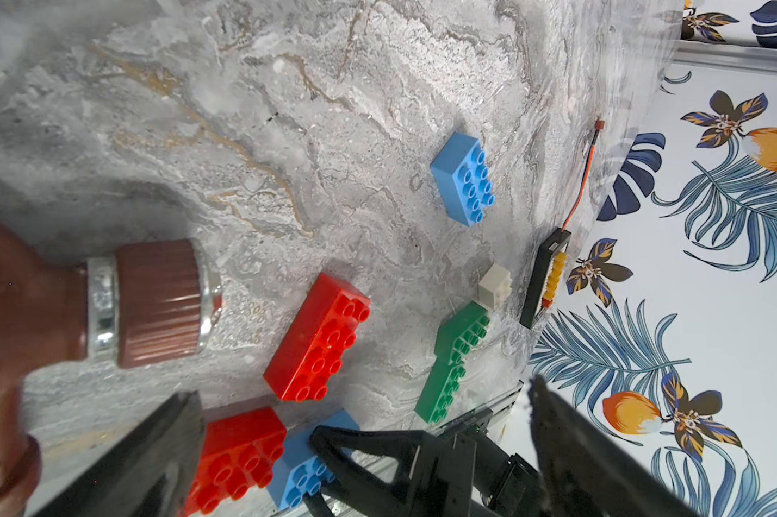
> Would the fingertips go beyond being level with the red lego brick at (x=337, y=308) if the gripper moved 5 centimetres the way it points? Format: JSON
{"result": false}
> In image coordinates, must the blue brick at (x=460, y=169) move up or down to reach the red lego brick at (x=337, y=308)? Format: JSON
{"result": "down"}
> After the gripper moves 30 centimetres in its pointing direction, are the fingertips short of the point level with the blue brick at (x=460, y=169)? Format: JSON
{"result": false}
